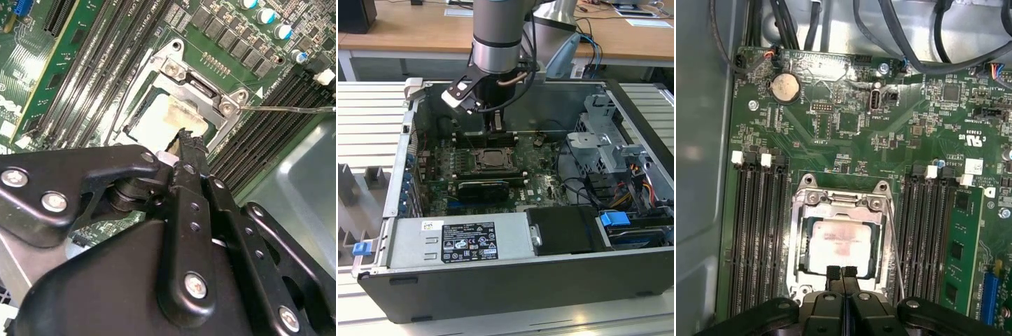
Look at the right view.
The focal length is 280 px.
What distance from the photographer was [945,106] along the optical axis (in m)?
0.211

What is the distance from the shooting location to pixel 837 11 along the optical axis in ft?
0.724

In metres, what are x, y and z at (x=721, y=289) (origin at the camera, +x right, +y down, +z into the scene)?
(-0.093, 0.093, 0.204)

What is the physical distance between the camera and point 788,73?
20.0 cm

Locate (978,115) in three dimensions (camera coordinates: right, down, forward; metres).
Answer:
(0.097, -0.038, 0.207)

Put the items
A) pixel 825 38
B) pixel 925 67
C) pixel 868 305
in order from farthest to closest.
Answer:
1. pixel 825 38
2. pixel 925 67
3. pixel 868 305

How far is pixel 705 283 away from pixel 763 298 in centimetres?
4.4

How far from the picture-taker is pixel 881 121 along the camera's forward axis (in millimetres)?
209

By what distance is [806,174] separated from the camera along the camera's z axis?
0.205 m

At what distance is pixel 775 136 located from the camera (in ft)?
0.674

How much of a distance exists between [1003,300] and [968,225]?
0.062 meters

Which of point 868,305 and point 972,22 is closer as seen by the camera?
point 868,305

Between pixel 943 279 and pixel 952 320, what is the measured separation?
115 mm

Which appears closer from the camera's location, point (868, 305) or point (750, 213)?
point (868, 305)

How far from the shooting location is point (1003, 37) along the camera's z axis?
225mm

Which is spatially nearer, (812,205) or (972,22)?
(812,205)

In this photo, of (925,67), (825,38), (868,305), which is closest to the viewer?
(868,305)

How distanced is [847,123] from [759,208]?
9.1 cm

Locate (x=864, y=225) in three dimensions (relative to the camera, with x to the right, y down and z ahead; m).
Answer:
(0.014, 0.042, 0.202)

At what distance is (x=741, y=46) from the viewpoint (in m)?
0.205

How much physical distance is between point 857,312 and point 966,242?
0.371 feet

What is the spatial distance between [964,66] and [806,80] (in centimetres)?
11.4

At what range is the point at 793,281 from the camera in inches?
8.09
